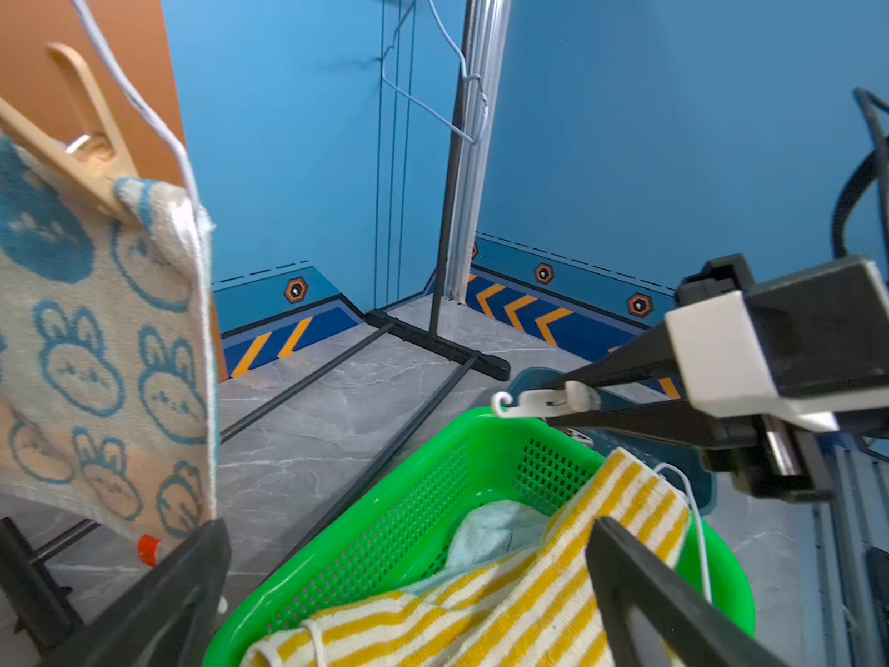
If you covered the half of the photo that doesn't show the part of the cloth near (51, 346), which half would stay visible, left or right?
left

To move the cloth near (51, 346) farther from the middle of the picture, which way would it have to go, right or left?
left

